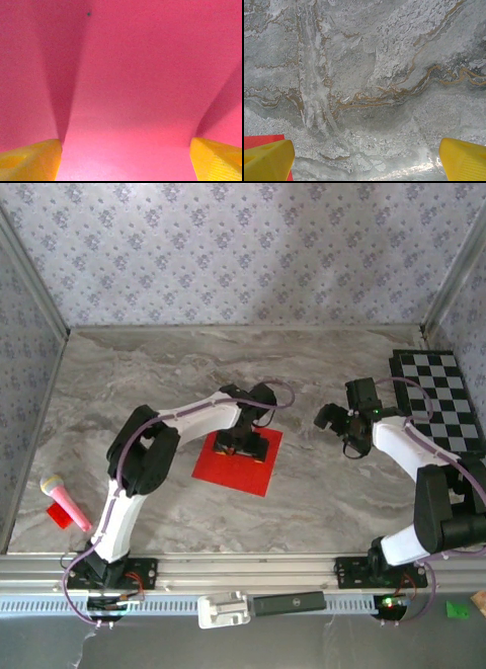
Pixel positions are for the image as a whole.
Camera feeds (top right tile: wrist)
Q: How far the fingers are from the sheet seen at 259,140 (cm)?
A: Approximately 19.4 cm.
